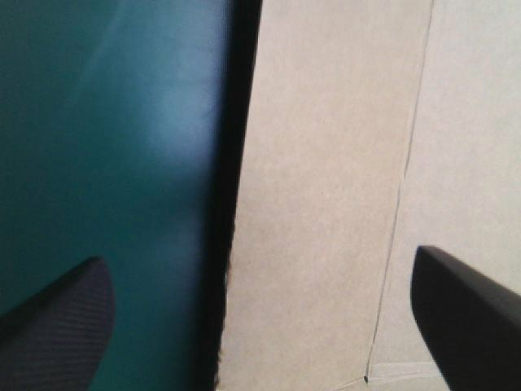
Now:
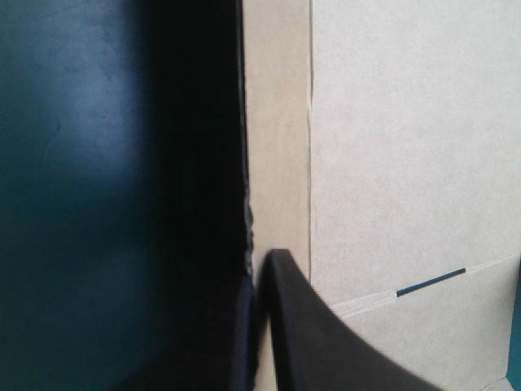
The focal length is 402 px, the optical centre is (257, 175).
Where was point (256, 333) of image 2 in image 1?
on the gripper
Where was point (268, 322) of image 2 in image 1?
on the gripper
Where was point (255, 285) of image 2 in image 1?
on the gripper
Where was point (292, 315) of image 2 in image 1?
on the gripper
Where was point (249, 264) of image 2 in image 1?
on the gripper
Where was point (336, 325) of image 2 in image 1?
on the gripper
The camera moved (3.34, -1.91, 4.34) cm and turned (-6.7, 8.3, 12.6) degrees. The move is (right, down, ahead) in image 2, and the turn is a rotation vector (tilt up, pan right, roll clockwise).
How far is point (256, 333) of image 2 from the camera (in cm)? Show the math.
In image 1: it moves with the camera, so can't triangulate
Depth ~ 10.1 cm
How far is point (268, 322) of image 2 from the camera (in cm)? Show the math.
In image 1: it moves with the camera, so can't triangulate
Depth ~ 10.7 cm
